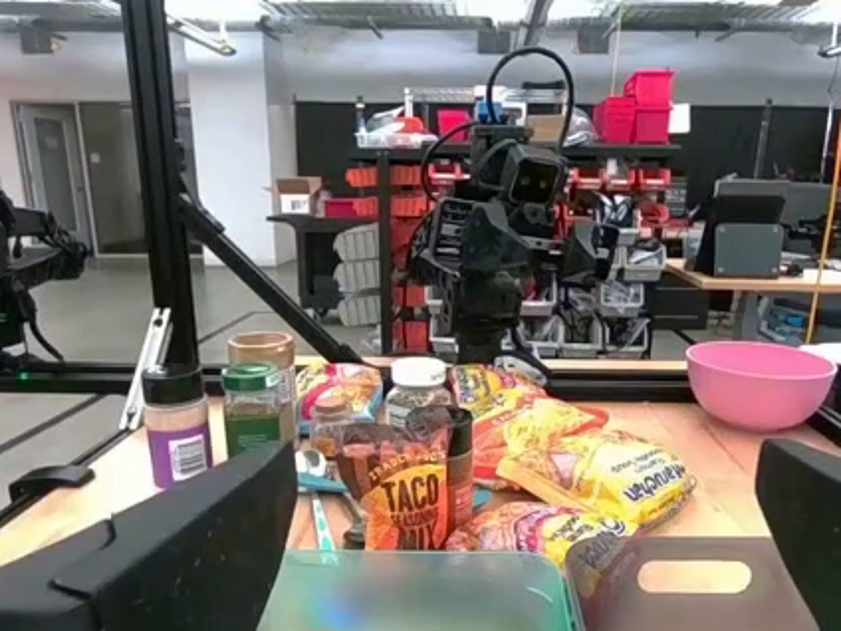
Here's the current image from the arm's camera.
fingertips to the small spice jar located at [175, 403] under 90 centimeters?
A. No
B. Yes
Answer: B
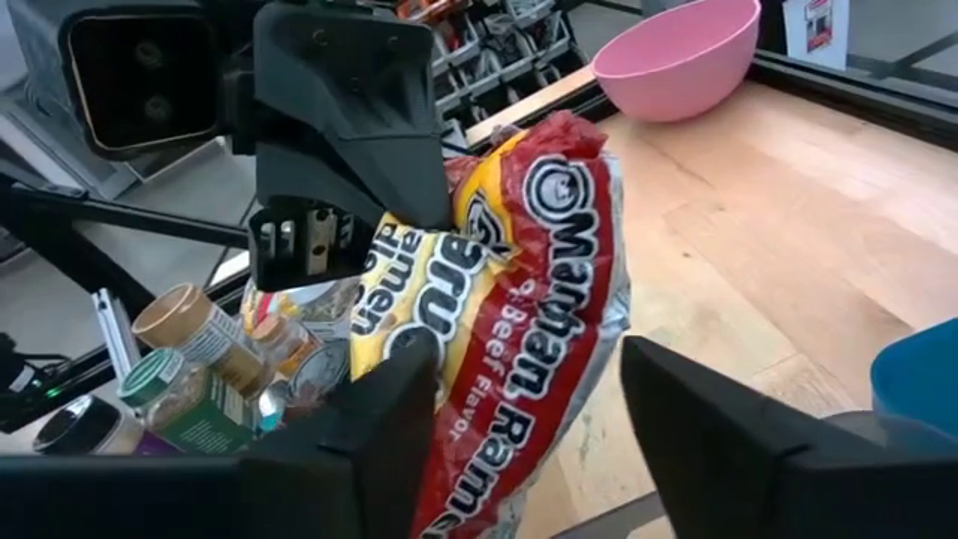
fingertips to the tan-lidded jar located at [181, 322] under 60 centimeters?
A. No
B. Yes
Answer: B
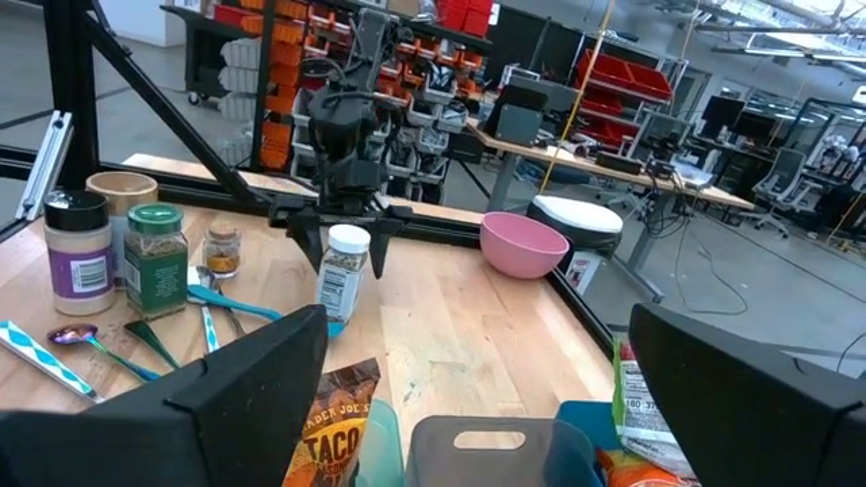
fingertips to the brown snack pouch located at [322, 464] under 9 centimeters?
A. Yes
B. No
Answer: B
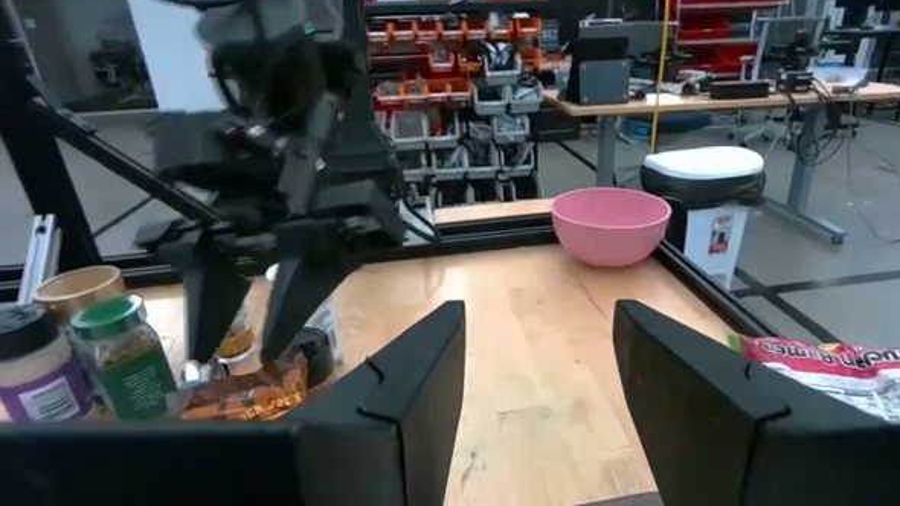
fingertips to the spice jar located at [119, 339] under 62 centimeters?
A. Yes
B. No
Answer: A
